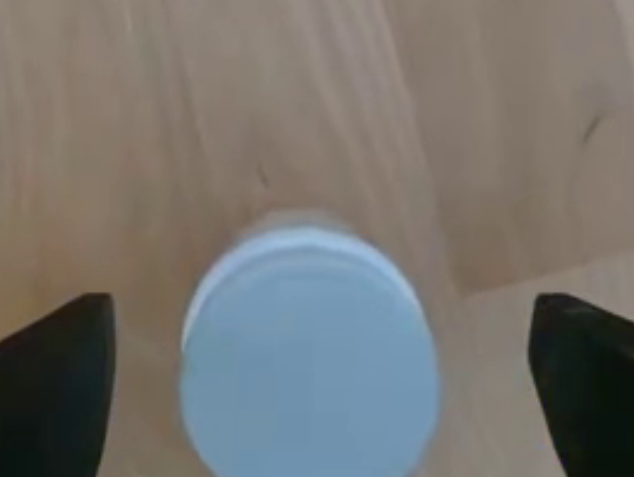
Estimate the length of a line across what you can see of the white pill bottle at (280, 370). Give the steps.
True span ≈ 3.7 cm
Edges: (180, 370), (438, 370)
Apparent span = 438 - 180 = 258 px
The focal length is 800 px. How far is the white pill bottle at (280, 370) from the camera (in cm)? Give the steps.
Depth = focal length · true span / apparent span = 800 · 3.7 / 258 = 11.5 cm
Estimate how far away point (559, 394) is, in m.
0.097
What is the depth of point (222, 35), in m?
0.177
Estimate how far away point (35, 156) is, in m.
0.181
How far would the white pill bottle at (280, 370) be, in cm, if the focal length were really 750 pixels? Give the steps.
Depth = focal length · true span / apparent span = 750 · 3.7 / 258 = 10.8 cm
